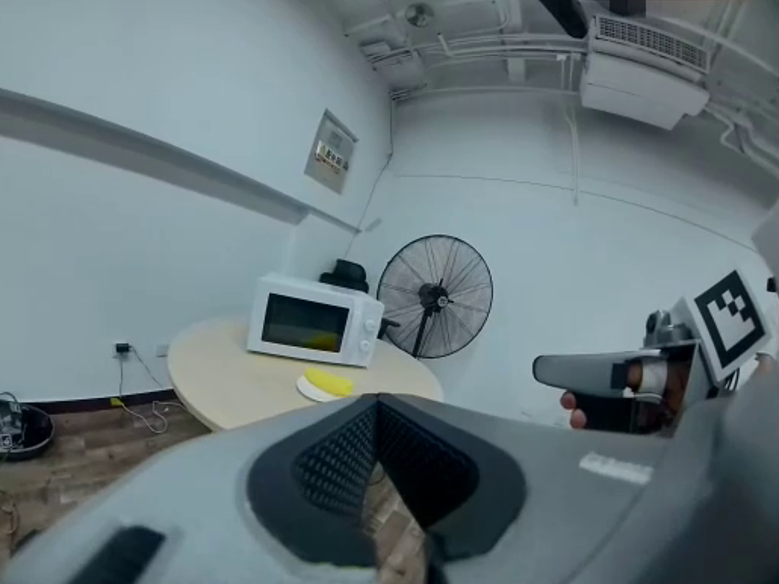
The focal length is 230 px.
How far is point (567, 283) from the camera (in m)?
1.386
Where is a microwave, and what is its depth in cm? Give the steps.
Pixel: (298, 319)
Endpoints: (253, 310), (376, 334)
Size in pixels = √((376 − 253)² + (334 − 310)²) = 125 px
Actual size ≈ 42.6 cm
Depth = focal length × actual size / size in pixels = 230 × 42.6 / 125 = 78.4 cm
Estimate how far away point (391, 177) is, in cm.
218.1
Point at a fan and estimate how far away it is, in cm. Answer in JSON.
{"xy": [436, 285], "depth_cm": 140.9}
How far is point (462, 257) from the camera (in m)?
1.361
